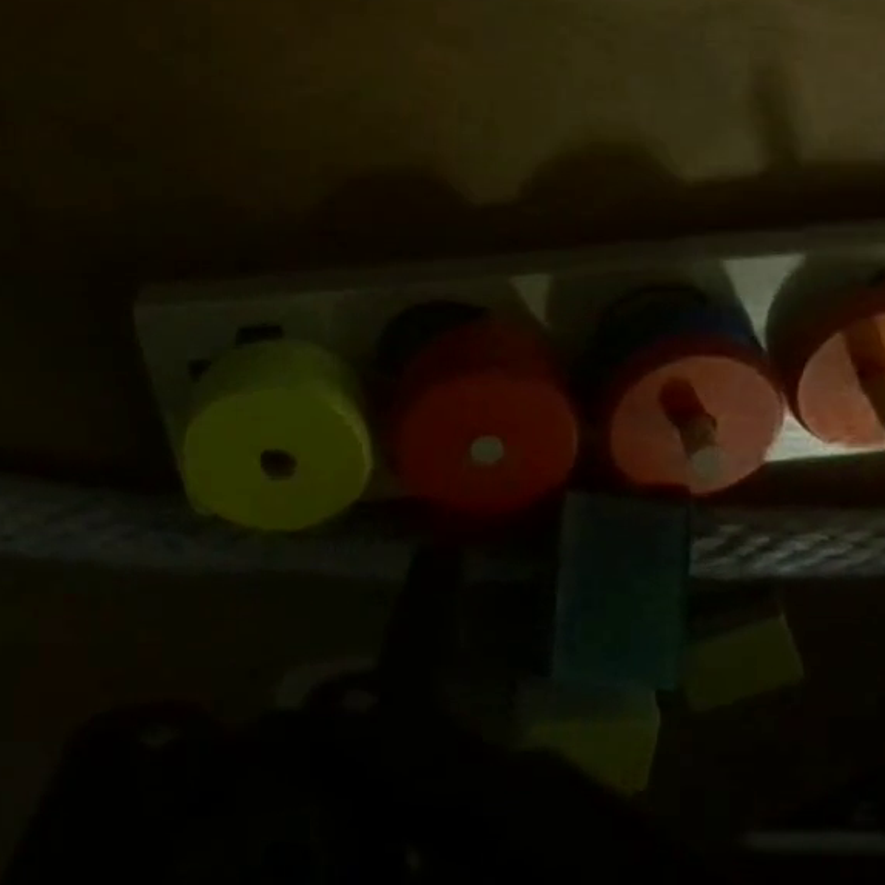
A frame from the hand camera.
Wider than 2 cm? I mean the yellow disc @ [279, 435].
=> yes
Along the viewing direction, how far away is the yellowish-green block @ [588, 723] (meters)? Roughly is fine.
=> 0.27 m
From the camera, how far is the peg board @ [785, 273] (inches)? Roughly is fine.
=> 9 in
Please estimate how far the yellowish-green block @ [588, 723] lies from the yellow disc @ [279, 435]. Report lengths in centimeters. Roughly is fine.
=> 10 cm
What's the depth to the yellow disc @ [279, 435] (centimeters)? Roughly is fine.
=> 22 cm
